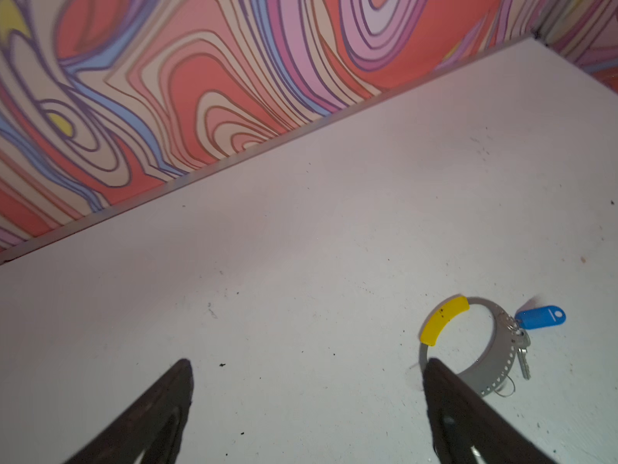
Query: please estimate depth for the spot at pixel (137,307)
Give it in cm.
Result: 35.8 centimetres
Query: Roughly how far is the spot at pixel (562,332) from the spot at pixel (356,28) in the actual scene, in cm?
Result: 49.3 centimetres
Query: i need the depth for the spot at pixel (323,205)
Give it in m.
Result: 0.413 metres
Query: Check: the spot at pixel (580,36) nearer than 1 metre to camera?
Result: yes
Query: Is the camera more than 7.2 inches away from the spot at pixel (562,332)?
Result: yes
